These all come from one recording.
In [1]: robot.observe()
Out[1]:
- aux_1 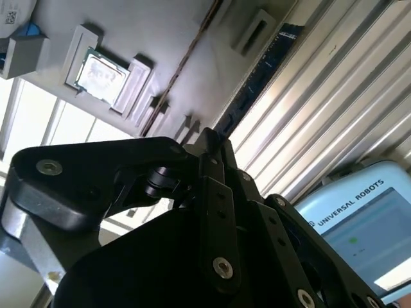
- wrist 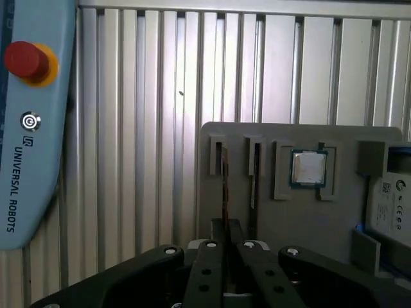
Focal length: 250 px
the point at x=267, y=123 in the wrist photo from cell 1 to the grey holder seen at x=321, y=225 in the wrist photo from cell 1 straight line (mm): 120
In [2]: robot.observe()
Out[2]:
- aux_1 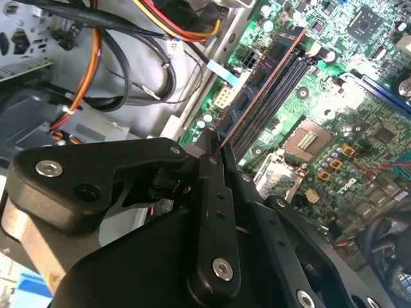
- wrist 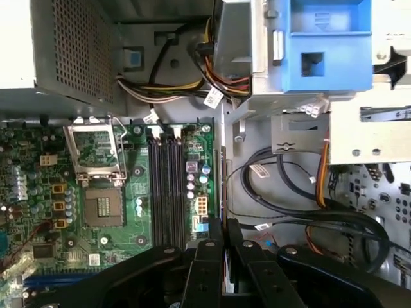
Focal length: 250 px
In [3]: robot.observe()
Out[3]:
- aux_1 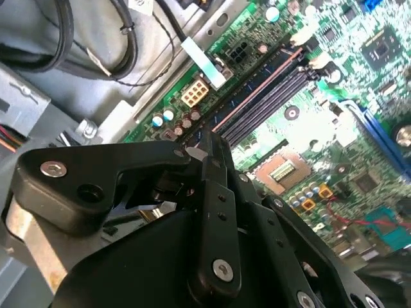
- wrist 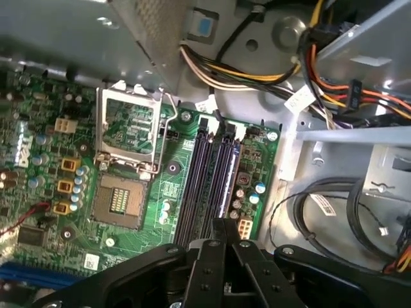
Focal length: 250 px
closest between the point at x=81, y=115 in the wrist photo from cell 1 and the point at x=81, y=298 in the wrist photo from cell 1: point at x=81, y=298 in the wrist photo from cell 1
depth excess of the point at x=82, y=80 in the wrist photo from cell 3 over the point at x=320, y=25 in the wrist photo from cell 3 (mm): 63
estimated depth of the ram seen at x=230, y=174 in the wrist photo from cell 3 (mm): 201
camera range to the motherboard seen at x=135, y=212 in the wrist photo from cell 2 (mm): 269
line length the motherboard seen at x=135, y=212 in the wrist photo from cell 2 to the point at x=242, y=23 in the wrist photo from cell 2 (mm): 209
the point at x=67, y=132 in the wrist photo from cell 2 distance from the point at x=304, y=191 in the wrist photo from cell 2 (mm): 241
